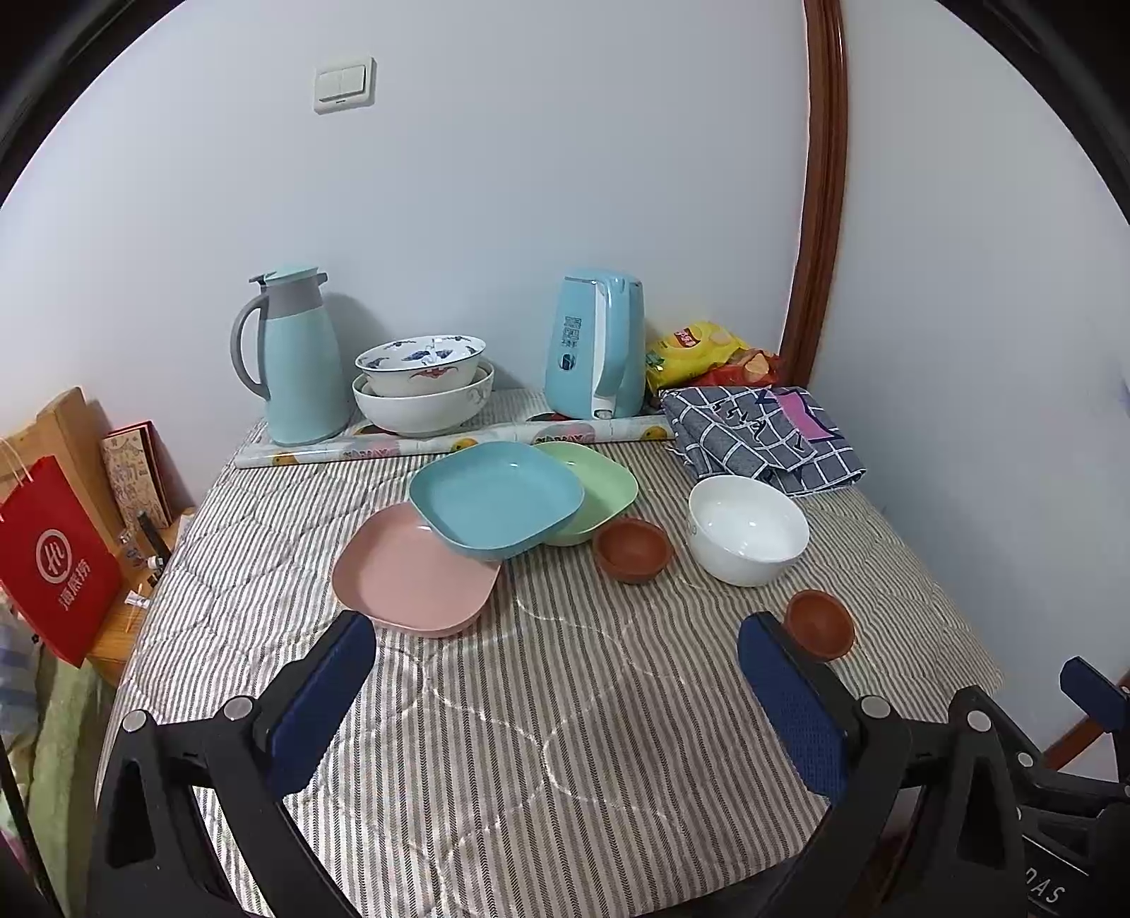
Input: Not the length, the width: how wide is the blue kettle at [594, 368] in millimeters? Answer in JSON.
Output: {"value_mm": 131}
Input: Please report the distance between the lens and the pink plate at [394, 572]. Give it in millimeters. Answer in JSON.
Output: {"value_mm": 368}
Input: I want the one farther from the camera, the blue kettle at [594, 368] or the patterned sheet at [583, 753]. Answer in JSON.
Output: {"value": "blue kettle"}
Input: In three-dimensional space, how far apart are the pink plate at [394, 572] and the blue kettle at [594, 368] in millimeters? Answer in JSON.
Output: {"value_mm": 353}
